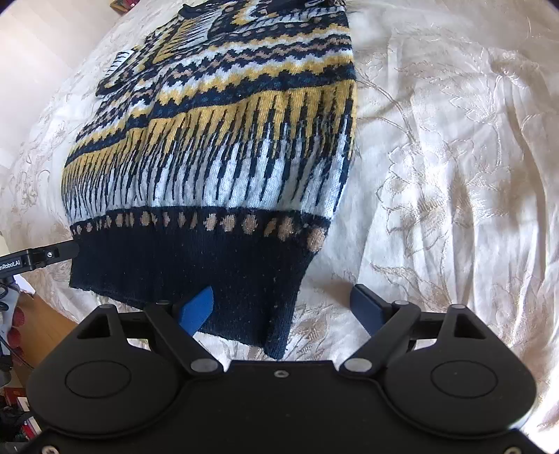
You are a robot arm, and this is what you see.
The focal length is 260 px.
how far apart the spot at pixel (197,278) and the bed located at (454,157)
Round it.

approx. 18 cm

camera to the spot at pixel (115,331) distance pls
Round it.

approx. 6 cm

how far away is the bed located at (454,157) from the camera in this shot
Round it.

approx. 13 cm

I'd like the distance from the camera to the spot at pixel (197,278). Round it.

approx. 17 cm

